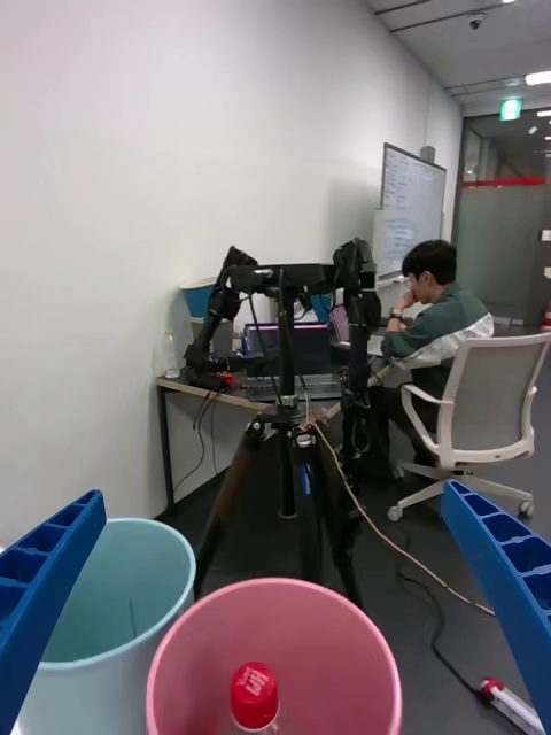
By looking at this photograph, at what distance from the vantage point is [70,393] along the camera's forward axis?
1.59 metres

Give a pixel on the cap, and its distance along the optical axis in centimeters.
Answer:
(254,695), 29.3 centimeters

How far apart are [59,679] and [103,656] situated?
0.03m

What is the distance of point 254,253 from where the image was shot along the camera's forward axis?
7.878 feet

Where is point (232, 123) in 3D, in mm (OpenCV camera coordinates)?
(-180, -1169, 2113)

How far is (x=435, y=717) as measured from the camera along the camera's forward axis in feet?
4.13

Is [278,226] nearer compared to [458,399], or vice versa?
[458,399]

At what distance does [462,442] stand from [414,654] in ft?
2.83

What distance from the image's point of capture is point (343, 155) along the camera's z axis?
3123 mm

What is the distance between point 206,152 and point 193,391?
1065mm

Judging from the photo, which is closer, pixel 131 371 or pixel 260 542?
pixel 131 371

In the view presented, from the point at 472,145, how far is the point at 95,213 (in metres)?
6.14

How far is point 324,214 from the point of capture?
301.5cm

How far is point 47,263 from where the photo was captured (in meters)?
1.45

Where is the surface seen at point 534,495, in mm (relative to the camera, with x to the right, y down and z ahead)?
(1366, 645, 2310)

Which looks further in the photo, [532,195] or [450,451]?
[532,195]

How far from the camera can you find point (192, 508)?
7.205ft

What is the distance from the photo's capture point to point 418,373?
82.54 inches
